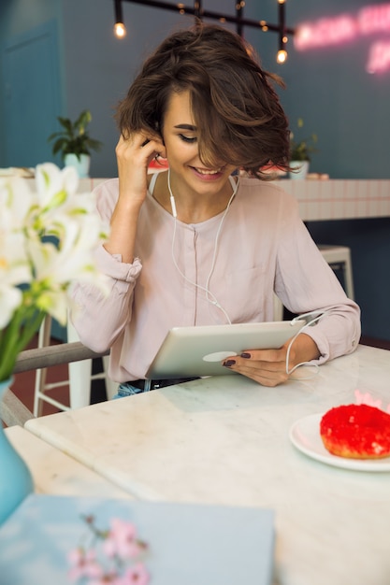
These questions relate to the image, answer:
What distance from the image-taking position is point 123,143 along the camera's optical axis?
134 cm

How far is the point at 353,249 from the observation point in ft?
15.1

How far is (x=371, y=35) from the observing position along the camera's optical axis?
4.23m

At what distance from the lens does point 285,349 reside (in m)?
1.14

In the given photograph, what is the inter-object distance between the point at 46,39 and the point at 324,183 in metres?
2.31

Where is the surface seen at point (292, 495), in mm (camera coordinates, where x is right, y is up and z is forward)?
(112, -233, 684)

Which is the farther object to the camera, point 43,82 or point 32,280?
point 43,82

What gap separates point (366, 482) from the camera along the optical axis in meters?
0.72

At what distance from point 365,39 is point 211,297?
359 cm

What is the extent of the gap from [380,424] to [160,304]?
703 millimetres

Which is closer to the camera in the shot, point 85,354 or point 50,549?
point 50,549

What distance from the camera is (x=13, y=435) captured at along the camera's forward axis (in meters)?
0.85

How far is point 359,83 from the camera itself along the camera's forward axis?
4332 millimetres

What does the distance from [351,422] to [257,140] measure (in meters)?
0.68

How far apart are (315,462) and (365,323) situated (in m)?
3.96

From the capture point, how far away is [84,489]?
0.70 m

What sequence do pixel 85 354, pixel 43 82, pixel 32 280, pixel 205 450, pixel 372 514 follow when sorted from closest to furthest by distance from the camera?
1. pixel 32 280
2. pixel 372 514
3. pixel 205 450
4. pixel 85 354
5. pixel 43 82

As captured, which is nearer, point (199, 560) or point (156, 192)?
point (199, 560)

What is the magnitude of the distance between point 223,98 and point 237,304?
0.48 meters

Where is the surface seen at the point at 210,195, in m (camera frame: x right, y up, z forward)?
(0.04, 0.24, 1.46)

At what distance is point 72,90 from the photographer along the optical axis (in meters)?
4.22

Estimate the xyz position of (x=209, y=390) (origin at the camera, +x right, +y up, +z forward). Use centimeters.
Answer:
(3, -17, 106)

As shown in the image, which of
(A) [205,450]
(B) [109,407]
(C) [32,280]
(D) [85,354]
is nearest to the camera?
(C) [32,280]
